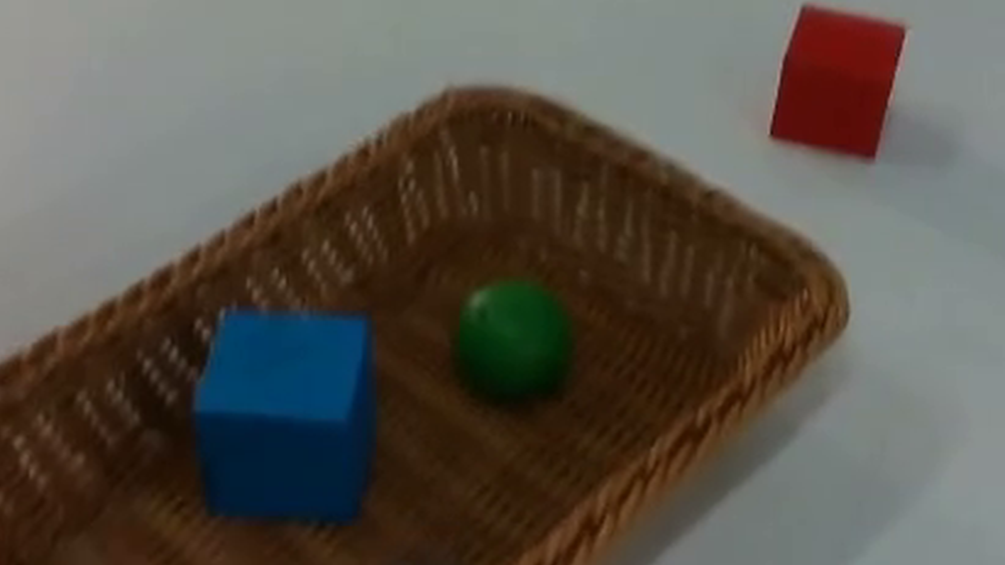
1. What would you say the width of the red cube at (839, 64) is?
47 millimetres.
2. Find the true width of the green ball.
41 millimetres.
3. Would you mind estimating how wide the blue cube at (284, 395) is?
59 millimetres.
4. Report the depth value at the green ball.
525 millimetres.
5. The red cube at (839, 64) — depth?
664 millimetres.
